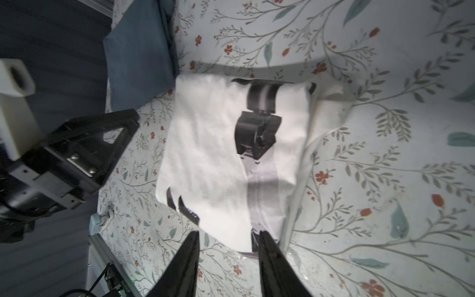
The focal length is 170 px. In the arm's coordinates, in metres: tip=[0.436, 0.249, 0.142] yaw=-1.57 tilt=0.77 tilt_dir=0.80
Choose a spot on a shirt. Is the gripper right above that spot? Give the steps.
Shirt: at (210, 154)
Spot straight below the gripper: (279, 199)
Error right in the picture ≈ -0.109 m
Error up in the picture ≈ 0.043 m
Picture right, in the arm's axes = (cos(yaw), sin(yaw)) = (cos(-1.57), sin(-1.57)) = (0.001, -1.000)
Picture up, in the arm's axes = (-sin(yaw), cos(yaw)) = (1.000, 0.001)
Move = error right * picture right + error up * picture up = -0.109 * (0.001, -1.000) + 0.043 * (1.000, 0.001) = (0.043, 0.109) m
New position = tip + move = (0.436, 0.249) + (0.043, 0.109) = (0.479, 0.358) m
Distance to move = sqrt(0.043^2 + 0.109^2) = 0.117 m
Lined up (within 0.02 m)? 0.117 >= 0.02, so no
